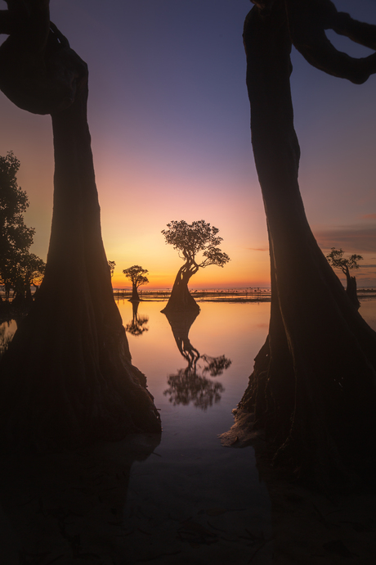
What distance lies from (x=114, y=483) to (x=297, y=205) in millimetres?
4695

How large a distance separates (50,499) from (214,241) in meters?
33.9

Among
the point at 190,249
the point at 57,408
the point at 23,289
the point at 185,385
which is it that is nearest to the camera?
the point at 57,408

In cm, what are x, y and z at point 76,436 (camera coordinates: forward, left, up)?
(449, 172, -236)

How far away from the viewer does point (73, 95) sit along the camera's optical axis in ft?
15.2

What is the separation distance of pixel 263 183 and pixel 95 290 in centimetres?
383

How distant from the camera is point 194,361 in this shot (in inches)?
410

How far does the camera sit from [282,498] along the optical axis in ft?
10.8

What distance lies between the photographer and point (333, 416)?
3.91m

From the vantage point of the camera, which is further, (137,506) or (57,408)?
(57,408)

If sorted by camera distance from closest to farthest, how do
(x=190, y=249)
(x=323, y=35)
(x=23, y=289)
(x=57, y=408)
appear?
(x=323, y=35), (x=57, y=408), (x=23, y=289), (x=190, y=249)

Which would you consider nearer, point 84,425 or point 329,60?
point 329,60

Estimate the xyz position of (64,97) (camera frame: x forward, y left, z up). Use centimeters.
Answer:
(444, 187, 282)

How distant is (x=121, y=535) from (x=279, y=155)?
539cm

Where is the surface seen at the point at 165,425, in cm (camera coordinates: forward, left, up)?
(552, 43, -270)

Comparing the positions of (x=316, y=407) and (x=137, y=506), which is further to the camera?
(x=316, y=407)

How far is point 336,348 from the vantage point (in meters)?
4.06

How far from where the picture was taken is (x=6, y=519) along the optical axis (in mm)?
2863

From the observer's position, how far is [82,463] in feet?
13.1

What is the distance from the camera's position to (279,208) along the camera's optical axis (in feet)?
15.5

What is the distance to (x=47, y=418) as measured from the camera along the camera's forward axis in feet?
14.8

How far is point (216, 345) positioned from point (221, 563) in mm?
11062

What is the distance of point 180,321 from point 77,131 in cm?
1903
